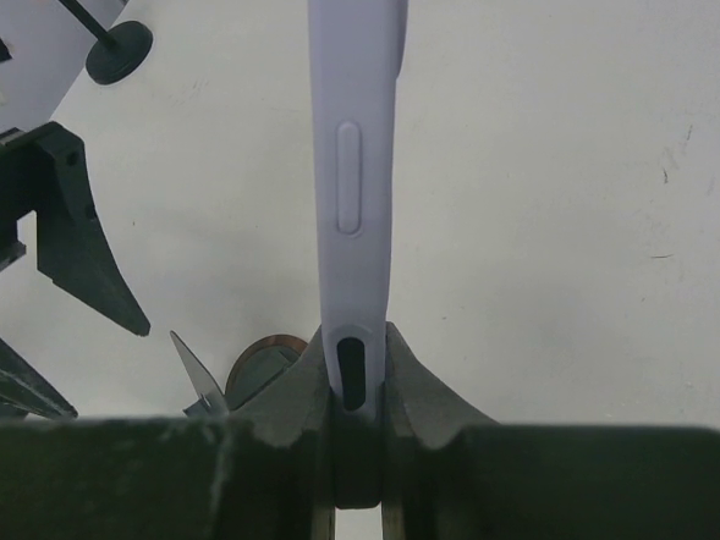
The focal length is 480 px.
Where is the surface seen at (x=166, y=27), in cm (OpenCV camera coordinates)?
(-28.7, -36.1, 70.9)

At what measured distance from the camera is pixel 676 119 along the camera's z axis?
1.236 ft

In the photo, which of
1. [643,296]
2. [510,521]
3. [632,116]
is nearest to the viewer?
[510,521]

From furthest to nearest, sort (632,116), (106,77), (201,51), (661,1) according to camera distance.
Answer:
(106,77), (201,51), (661,1), (632,116)

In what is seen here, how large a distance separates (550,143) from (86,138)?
1.989 feet

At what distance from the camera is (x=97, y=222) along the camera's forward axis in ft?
0.869

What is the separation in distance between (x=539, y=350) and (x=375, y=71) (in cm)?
31.7

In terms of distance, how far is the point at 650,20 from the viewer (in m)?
0.422

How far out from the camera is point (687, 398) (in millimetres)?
298

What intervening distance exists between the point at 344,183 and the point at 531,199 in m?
0.353

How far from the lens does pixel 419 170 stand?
443 millimetres

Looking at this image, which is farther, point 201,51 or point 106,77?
point 106,77

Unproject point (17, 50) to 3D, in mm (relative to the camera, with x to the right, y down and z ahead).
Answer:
(-525, -337, 732)

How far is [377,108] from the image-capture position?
0.067 meters

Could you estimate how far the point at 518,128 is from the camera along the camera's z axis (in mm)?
424

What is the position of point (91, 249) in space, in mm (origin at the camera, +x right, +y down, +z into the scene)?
(-148, -11, 262)

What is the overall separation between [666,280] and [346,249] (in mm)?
334

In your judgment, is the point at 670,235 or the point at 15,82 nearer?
the point at 670,235

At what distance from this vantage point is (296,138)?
517mm

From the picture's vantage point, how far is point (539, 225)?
14.97 inches

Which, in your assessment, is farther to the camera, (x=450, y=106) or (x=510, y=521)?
(x=450, y=106)

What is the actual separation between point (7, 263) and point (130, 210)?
0.990 feet

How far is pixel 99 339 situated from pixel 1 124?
0.467 meters
